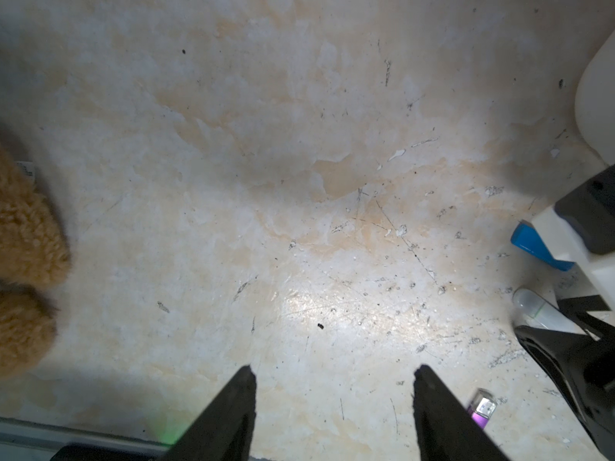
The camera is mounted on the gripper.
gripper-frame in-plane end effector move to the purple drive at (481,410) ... 4.6in right; 5.6in down
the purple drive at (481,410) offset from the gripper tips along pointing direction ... 2.8in
